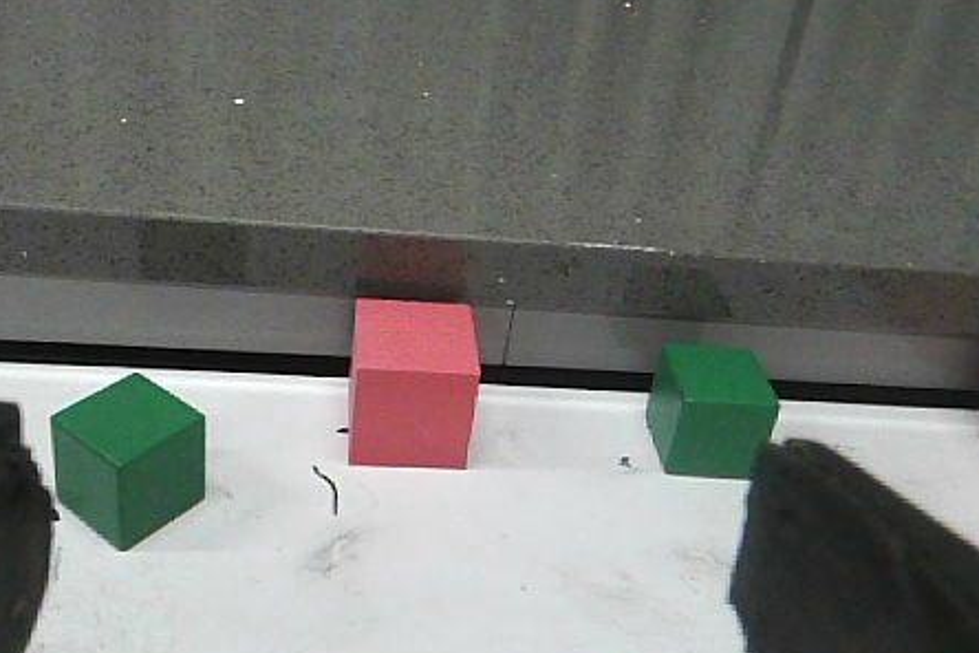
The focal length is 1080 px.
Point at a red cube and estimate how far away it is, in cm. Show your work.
Position in the image: (417, 369)
Opposite edges: (410, 467), (419, 304)
Size in pixels = √((419 - 410)² + (467 - 304)²) = 163 px
Actual size ≈ 8.1 cm
Distance = focal length × actual size / size in pixels = 1080 × 8.1 / 163 = 53.7 cm
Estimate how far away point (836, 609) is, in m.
0.091
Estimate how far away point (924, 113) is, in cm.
77.3
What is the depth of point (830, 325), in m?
0.587
